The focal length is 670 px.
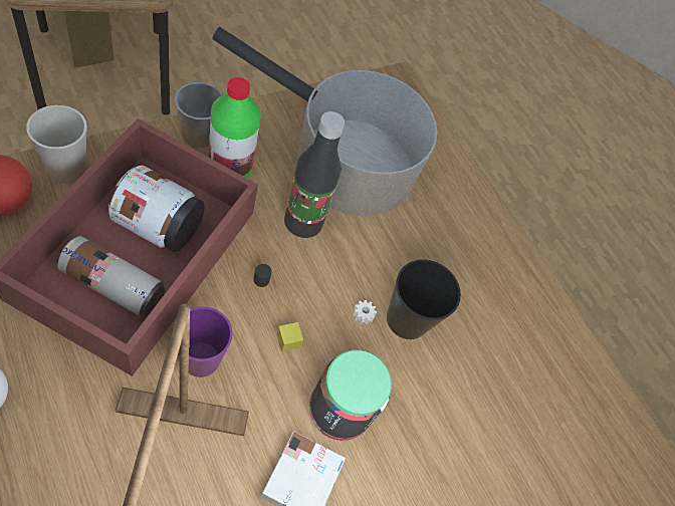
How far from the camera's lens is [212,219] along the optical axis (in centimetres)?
98.9

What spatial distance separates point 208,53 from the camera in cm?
242.9

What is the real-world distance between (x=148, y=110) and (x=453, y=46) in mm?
1252

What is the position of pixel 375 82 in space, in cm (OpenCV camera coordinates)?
(6.0, -27.0, 106.5)

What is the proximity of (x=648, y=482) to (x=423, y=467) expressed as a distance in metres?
0.323

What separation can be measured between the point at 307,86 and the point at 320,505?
1.926 ft

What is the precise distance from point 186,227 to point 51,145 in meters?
0.244

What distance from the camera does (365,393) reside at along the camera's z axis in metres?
0.782

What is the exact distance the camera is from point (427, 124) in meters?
1.045

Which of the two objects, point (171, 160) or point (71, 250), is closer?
point (71, 250)

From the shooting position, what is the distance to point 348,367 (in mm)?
793

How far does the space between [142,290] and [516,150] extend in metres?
1.929

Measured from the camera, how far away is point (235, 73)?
240.7 centimetres

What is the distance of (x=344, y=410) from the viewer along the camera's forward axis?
77.4cm

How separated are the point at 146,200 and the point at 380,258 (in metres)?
0.352

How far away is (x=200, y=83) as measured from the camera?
1.014 meters

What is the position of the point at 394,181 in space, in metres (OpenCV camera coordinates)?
(0.083, -0.104, 0.975)

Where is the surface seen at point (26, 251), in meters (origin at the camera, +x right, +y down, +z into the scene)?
(-0.392, -0.002, 0.847)

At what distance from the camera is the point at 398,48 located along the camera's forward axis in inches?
104.07
